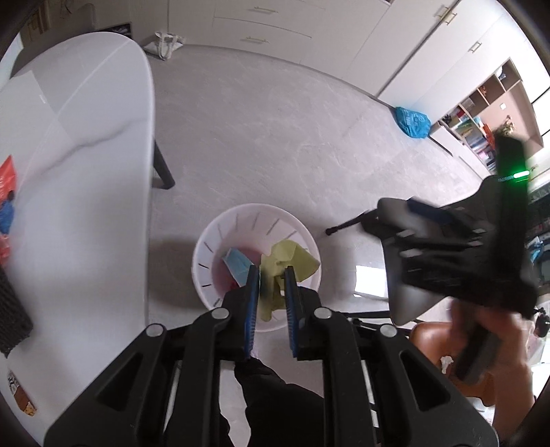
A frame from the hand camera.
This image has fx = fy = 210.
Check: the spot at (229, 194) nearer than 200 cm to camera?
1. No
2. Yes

2. Yes

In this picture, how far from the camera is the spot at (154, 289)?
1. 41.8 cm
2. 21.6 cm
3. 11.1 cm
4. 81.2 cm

4. 81.2 cm

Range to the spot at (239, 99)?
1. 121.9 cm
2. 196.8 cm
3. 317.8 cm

1. 121.9 cm

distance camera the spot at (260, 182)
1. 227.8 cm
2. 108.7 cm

2. 108.7 cm

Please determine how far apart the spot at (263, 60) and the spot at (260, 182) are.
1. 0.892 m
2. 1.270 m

2. 1.270 m

